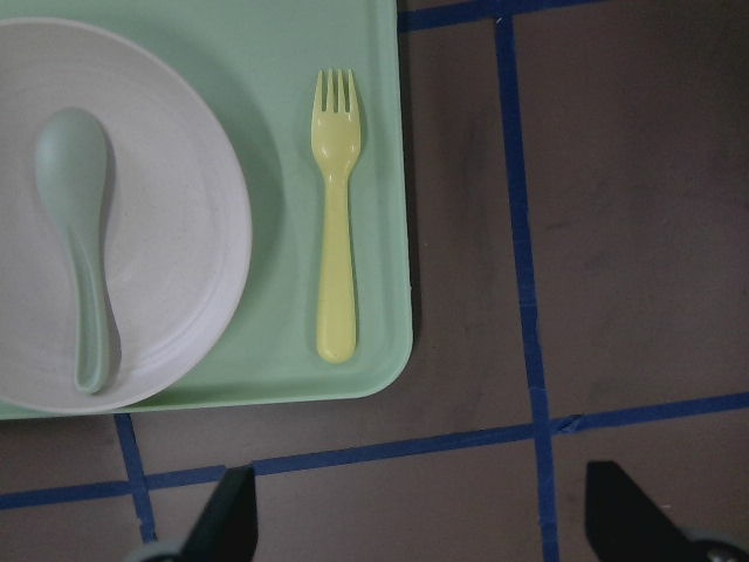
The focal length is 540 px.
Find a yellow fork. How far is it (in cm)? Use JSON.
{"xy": [336, 131], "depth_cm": 28.5}
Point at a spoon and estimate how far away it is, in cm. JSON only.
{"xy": [71, 143], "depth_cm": 28.4}
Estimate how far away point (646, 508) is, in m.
0.118
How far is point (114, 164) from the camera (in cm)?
29.2
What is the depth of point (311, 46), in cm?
28.3
